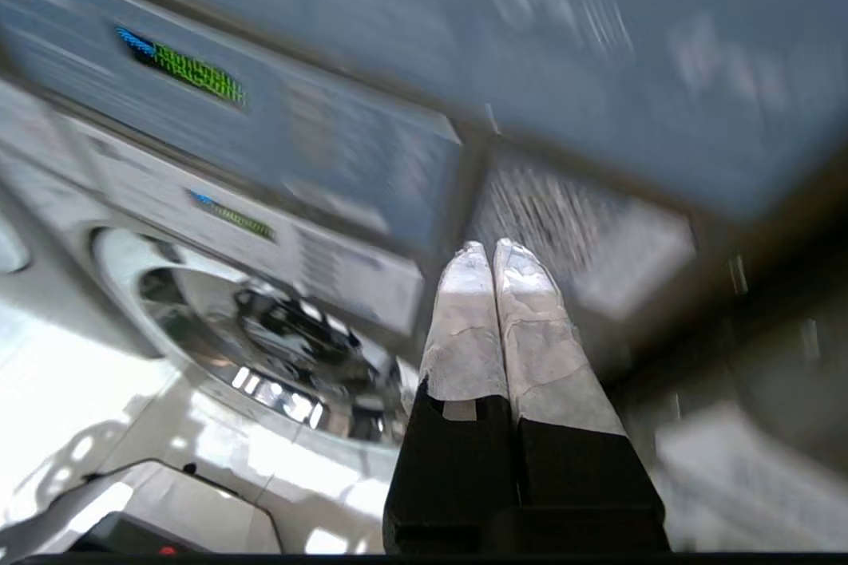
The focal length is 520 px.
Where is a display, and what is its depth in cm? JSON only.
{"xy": [196, 73], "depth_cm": 26.0}
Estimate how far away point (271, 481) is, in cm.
115.5
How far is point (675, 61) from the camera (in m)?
0.171
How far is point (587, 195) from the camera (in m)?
0.238
